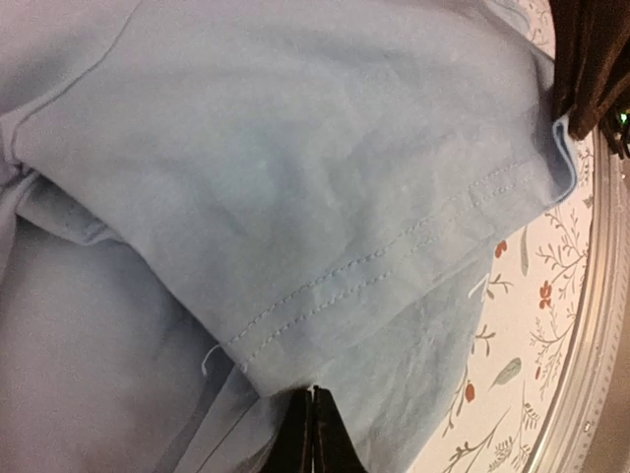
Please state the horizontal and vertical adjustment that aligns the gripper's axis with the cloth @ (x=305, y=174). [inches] left: 0.1 inches, up: 2.4 inches
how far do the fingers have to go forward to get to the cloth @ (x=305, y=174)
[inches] 1.0 inches
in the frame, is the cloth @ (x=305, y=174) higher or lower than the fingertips higher
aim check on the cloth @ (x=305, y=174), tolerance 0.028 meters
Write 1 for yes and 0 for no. 0
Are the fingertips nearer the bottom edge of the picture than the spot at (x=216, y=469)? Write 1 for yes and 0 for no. 0
